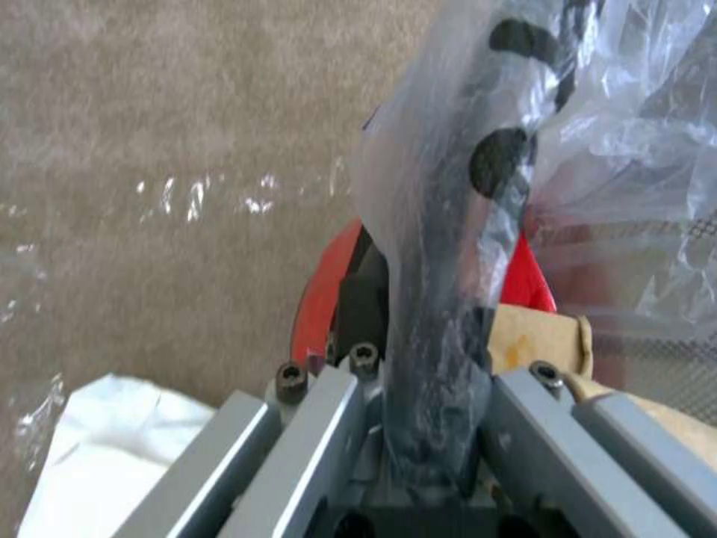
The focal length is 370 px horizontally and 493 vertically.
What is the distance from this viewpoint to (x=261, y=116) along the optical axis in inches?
19.77

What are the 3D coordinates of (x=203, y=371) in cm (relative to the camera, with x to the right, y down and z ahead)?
(-18.0, 9.1, 42.7)

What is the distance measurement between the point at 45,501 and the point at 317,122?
43.8 centimetres

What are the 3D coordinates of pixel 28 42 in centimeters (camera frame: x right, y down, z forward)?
(-39.4, -20.3, 43.5)

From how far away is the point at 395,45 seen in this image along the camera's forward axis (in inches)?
23.13

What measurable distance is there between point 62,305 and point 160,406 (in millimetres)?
138

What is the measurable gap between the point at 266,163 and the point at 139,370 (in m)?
0.24

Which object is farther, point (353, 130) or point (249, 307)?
point (353, 130)

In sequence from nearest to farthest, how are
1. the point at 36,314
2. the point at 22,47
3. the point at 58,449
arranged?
the point at 58,449, the point at 36,314, the point at 22,47

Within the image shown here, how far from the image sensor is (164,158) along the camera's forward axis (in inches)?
17.96

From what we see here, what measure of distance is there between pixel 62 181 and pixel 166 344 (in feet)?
0.61

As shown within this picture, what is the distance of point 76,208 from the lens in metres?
0.42

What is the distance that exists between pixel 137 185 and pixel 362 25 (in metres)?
0.37

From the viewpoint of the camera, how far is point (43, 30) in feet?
1.45

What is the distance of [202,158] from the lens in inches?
18.51

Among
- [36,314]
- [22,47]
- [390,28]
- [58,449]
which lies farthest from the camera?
[390,28]

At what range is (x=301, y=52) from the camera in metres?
0.54

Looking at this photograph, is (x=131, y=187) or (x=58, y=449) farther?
(x=131, y=187)

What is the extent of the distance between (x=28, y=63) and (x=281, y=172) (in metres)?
0.31

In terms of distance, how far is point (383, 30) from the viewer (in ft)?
1.92

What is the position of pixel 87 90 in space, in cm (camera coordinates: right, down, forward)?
(-33.1, -16.4, 44.4)

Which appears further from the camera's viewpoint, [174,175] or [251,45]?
[251,45]

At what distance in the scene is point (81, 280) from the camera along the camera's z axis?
0.41 m
